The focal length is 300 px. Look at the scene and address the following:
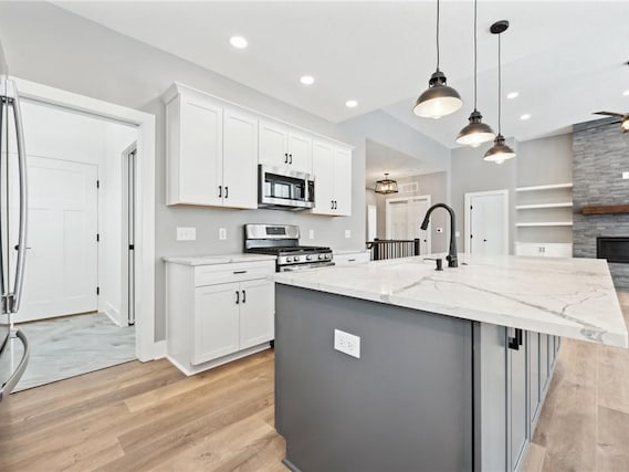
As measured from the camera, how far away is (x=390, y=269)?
1.68 meters

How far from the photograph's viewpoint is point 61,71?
2292 millimetres

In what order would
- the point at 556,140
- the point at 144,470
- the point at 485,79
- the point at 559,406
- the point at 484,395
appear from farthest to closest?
the point at 556,140, the point at 485,79, the point at 559,406, the point at 144,470, the point at 484,395

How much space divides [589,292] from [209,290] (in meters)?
2.30

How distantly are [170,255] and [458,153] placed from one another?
662 centimetres

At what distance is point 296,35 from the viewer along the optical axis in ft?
8.01

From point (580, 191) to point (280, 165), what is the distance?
5984 millimetres

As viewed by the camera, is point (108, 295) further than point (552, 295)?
Yes

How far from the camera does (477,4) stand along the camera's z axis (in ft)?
6.69

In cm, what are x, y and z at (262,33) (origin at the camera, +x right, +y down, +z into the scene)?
(-41, -164, 243)

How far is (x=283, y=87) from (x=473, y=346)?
10.6ft

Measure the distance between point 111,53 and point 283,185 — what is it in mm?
1823

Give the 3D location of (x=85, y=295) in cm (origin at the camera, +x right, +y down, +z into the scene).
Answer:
(-304, 80, 412)

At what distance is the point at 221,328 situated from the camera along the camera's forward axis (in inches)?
97.7

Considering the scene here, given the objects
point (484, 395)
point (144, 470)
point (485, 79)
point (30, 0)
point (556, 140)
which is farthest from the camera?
point (556, 140)

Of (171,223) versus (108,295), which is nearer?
(171,223)

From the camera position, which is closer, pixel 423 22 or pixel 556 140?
pixel 423 22

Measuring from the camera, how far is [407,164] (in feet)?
20.9

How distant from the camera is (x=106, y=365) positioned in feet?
8.32

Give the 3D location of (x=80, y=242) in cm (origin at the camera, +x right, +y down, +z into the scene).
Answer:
(-310, 9, 410)

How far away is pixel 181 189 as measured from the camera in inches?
102

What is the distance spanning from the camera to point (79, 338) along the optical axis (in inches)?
123

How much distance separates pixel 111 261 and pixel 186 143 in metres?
2.50
